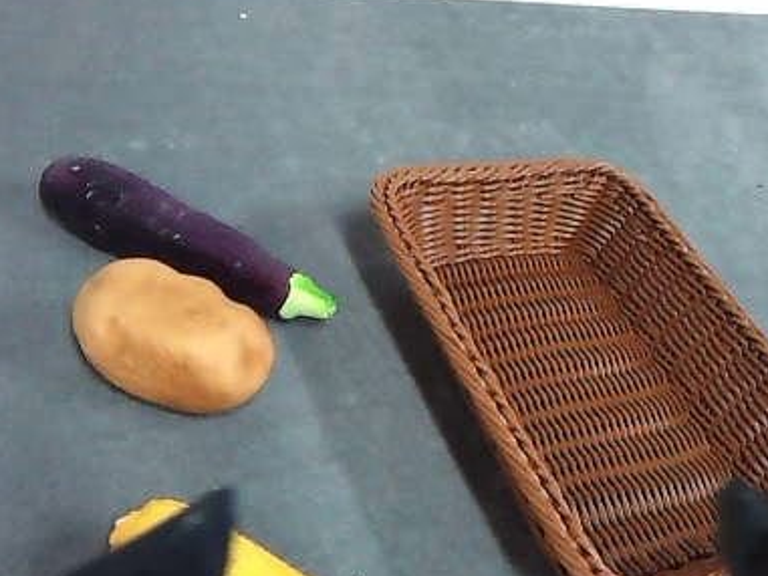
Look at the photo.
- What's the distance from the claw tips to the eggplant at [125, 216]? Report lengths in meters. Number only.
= 0.411
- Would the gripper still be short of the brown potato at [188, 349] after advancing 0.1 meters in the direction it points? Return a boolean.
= true
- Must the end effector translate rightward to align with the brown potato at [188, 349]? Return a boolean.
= false
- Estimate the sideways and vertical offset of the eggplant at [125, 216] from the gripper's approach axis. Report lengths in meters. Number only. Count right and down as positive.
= [-0.188, 0.042]
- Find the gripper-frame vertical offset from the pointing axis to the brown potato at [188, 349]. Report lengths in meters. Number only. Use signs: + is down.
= 0.081
